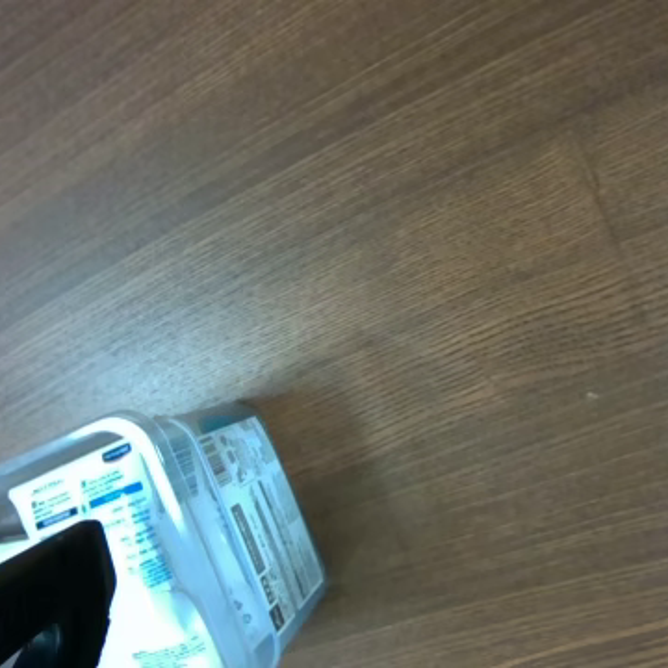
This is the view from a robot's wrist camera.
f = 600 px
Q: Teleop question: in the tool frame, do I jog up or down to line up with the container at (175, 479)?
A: Down
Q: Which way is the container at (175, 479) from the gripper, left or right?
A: Left
